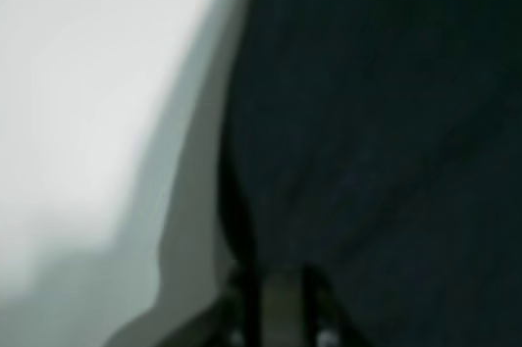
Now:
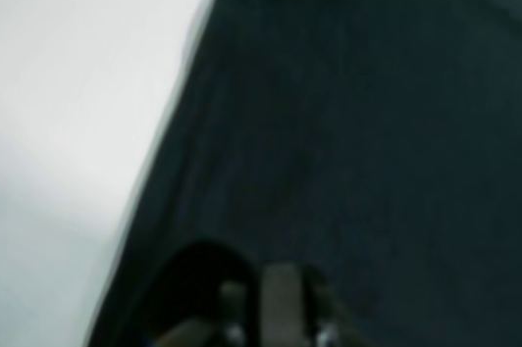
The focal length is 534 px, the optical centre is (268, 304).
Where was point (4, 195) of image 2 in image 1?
out of view
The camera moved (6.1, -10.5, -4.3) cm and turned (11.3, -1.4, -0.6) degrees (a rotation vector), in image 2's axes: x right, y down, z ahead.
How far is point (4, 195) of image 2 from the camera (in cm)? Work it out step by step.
Match in image 1: out of view, so can't triangulate
Depth ≈ 20.3 cm
